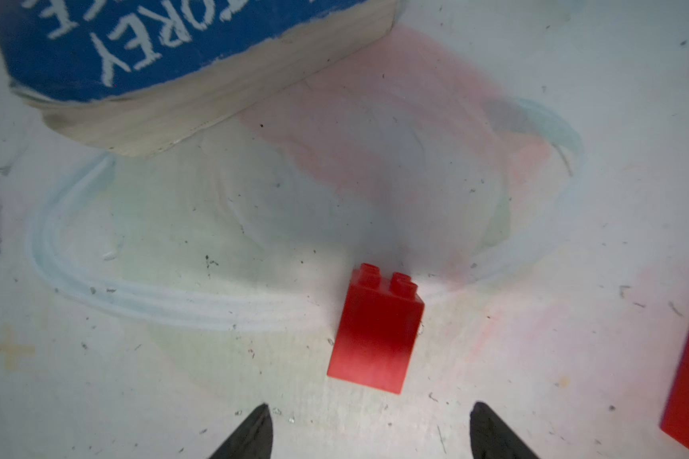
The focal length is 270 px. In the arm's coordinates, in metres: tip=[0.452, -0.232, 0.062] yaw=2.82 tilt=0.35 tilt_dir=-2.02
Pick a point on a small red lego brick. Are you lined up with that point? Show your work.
Small red lego brick: at (375, 334)
Spot straight below the gripper: (369, 378)
Gap right in the image: about 0.003 m
Gap up in the image: about 0.018 m
Image right, in the arm's axes = (cos(yaw), sin(yaw)) = (cos(2.82), sin(2.82)) = (-0.949, 0.316)
Image up, in the arm's axes = (-sin(yaw), cos(yaw)) = (-0.316, -0.949)
Move = gap right * image right + gap up * image up = 0.003 * (-0.949, 0.316) + 0.018 * (-0.316, -0.949) = (-0.009, -0.016) m
New position = tip + move = (0.452, -0.232) + (-0.009, -0.016) = (0.443, -0.248) m
Length of the move = sqrt((-0.009)^2 + (-0.016)^2) = 0.018 m
Lined up (within 0.02 m)? 0.018 < 0.02, so yes
